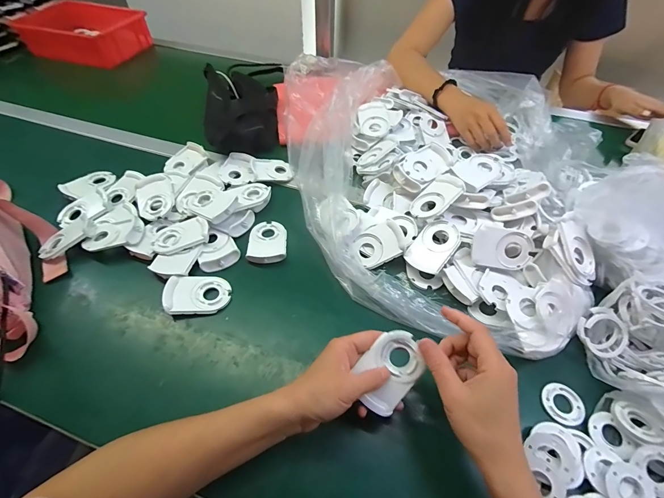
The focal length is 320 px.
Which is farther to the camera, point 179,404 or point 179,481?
point 179,404

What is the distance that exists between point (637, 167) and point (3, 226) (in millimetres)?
841

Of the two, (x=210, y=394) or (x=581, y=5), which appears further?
(x=581, y=5)

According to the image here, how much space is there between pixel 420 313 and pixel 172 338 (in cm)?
31.7

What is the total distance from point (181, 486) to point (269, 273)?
0.27 m

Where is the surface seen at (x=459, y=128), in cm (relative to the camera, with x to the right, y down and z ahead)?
(25.9, -24.5, 66.0)

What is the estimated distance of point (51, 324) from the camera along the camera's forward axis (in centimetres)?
41.5

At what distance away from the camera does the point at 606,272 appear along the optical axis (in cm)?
45.4

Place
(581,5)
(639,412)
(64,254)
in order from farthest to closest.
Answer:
(581,5), (64,254), (639,412)

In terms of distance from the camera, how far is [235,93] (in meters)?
0.72

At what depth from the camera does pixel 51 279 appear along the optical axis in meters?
0.45

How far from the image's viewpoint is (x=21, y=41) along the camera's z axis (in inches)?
35.43

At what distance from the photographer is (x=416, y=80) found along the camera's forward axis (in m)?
0.78

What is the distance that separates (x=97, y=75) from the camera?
101.6 centimetres

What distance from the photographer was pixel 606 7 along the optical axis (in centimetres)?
77.7

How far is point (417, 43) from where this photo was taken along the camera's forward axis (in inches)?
30.48

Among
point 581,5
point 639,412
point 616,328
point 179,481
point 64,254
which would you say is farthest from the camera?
point 581,5

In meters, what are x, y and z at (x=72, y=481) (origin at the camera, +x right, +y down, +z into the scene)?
(-0.218, 0.196, 0.273)

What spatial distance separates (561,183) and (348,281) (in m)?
0.39

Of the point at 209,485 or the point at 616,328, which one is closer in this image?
the point at 209,485

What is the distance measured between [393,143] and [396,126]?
0.251ft

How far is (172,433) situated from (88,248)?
1.084 feet

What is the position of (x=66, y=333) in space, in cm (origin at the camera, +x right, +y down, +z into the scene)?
(-33.5, 10.6, 41.0)
